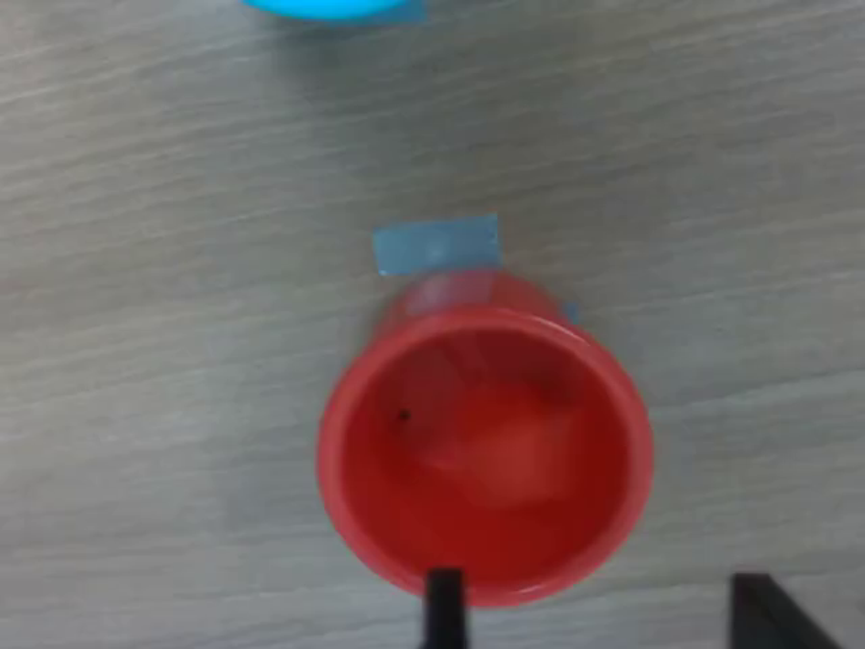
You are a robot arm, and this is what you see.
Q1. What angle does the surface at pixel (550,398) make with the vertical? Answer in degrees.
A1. 50

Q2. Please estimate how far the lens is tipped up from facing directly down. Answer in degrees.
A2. 19

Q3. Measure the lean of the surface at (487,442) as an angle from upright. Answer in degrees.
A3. 56

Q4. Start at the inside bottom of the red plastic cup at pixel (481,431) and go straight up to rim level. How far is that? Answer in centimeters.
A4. 7.0

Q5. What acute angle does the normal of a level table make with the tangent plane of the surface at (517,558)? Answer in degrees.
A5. 3

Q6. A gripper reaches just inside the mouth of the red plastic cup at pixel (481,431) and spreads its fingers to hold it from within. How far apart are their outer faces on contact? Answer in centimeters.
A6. 8.4

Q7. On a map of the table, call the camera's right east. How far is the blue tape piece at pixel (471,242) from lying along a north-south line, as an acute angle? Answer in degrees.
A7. 80

